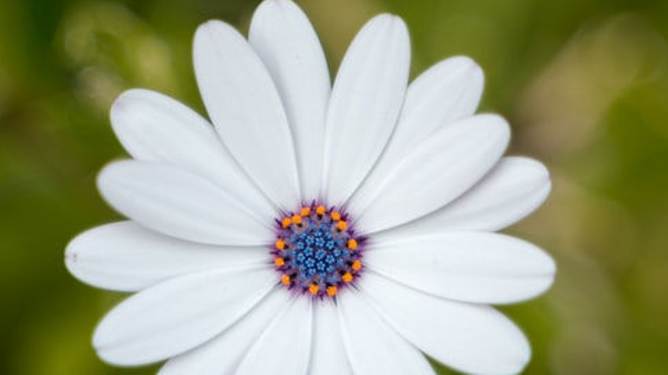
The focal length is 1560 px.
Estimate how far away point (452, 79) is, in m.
0.178
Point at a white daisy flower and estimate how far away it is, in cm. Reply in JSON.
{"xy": [312, 242], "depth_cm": 19.3}
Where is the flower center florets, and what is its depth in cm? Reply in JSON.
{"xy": [318, 251], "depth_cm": 19.3}
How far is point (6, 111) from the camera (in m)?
0.256
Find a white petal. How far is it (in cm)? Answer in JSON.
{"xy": [295, 82], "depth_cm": 18.1}
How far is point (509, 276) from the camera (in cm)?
17.6
